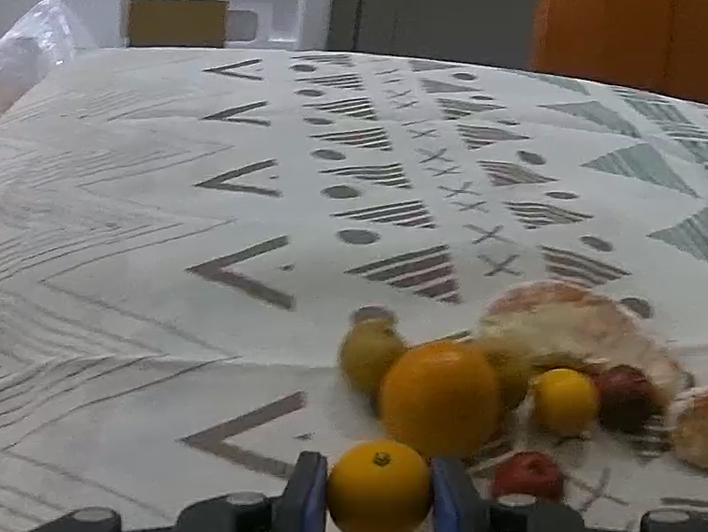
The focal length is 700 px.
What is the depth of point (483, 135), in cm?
42.9
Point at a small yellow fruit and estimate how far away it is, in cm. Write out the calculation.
Position in the image: (564, 407)
Opposite edges: (564, 436), (566, 369)
Span in the image = √((566 − 564)² + (436 − 369)²) = 67 px
Real span ≈ 2.4 cm
Distance = focal length × real span ÷ span in the image = 700 × 2.4 ÷ 67 = 25.1 cm
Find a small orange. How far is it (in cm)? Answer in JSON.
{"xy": [382, 480], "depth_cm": 13.7}
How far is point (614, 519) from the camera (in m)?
0.22
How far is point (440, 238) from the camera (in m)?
0.32
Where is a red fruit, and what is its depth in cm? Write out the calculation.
Position in the image: (538, 475)
Opposite edges: (494, 473), (563, 477)
Span in the image = √((563 − 494)² + (477 − 473)²) = 69 px
Real span ≈ 2.1 cm
Distance = focal length × real span ÷ span in the image = 700 × 2.1 ÷ 69 = 21.3 cm
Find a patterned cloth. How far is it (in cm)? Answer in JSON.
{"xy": [117, 306], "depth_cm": 26.1}
